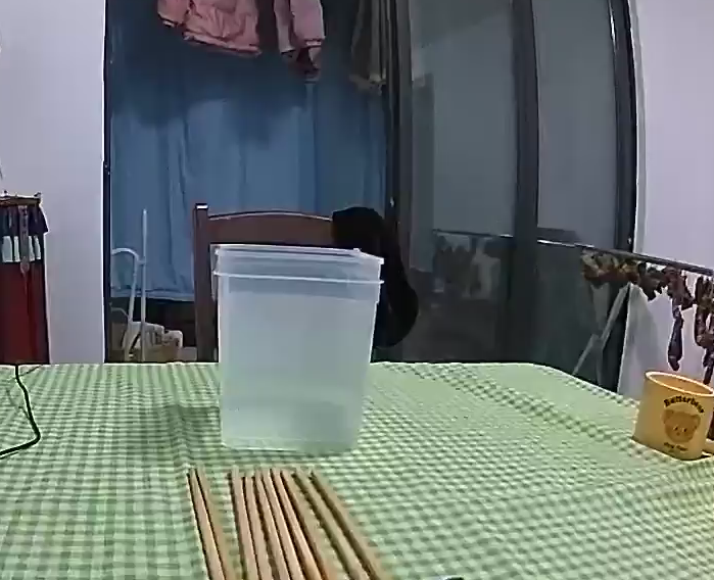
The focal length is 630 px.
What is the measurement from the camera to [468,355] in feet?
8.74

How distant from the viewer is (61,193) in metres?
1.88

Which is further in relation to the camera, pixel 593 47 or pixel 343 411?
pixel 593 47

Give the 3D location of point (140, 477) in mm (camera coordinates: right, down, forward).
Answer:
(-168, 146, 455)

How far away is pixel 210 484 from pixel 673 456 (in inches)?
20.46

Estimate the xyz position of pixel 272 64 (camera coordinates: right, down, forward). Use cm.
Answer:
(-38.8, -123.0, 326.1)

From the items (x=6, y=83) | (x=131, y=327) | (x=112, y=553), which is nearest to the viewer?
(x=112, y=553)

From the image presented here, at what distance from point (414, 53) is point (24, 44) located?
1445 mm

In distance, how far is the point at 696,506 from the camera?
51.1 centimetres

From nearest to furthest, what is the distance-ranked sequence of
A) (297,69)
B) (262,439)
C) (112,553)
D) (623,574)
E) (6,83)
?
1. (112,553)
2. (623,574)
3. (262,439)
4. (6,83)
5. (297,69)

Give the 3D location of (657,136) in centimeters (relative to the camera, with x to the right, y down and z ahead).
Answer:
(147.6, -77.5, 271.5)

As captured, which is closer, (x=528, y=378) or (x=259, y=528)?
(x=259, y=528)

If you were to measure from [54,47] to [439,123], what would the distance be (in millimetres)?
1457

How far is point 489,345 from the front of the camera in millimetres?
2689

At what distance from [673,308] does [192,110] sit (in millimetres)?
2483

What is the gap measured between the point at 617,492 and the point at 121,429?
0.47m

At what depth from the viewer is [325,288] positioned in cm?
54.0

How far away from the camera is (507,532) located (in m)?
0.43

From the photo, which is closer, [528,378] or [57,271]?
[528,378]

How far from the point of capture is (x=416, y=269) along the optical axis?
8.313 feet

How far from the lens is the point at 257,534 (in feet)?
1.25

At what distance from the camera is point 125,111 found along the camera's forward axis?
121.78 inches

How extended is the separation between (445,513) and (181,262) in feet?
9.90
